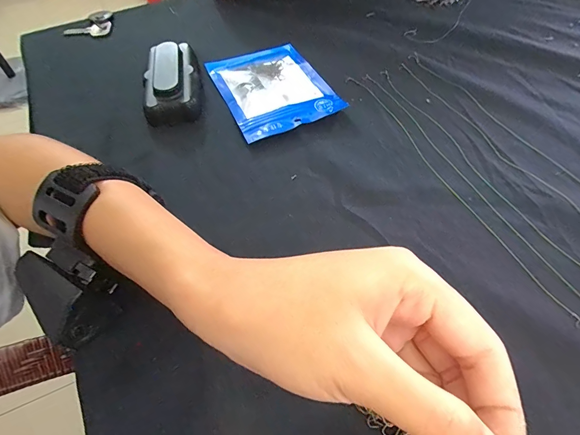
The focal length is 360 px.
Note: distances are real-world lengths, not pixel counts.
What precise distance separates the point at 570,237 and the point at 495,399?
0.189 m

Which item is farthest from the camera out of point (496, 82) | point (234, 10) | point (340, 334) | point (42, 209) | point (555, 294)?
point (234, 10)

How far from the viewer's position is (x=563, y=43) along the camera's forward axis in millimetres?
394

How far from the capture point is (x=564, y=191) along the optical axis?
0.271 m

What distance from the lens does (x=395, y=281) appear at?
121 mm

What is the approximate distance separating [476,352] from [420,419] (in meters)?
0.035

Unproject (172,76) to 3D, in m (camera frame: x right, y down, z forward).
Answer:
(-0.107, -0.129, 0.325)

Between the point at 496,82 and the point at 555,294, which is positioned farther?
the point at 496,82

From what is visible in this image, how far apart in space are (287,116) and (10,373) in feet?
1.091

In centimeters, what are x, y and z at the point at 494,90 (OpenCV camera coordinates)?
(20.5, -12.7, 35.6)

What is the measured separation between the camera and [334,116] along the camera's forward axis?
0.320 meters

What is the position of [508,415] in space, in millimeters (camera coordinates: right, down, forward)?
(70, 63, 114)

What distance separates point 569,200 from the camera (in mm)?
265

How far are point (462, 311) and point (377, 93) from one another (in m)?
0.279

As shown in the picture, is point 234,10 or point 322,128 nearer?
point 322,128

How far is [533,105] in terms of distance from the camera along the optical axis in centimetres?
34.1

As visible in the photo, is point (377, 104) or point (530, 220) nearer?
point (530, 220)

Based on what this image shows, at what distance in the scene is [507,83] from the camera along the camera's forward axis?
0.362 meters

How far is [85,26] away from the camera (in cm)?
43.9

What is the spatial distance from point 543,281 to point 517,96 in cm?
20.7

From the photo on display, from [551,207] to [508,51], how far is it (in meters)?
0.222

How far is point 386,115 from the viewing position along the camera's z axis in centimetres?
33.2

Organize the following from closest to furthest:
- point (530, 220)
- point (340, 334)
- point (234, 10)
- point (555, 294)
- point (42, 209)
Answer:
point (340, 334), point (42, 209), point (555, 294), point (530, 220), point (234, 10)
